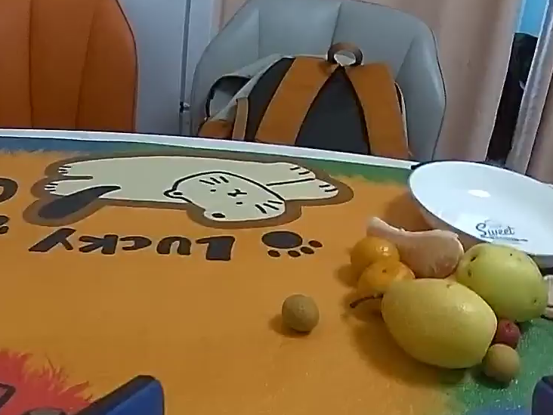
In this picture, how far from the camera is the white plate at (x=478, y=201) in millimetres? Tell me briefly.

Roughly 629 mm from the viewpoint.

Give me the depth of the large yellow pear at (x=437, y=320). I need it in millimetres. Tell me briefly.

368 mm, roughly.

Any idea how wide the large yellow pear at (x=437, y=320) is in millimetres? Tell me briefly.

Around 80 mm across.

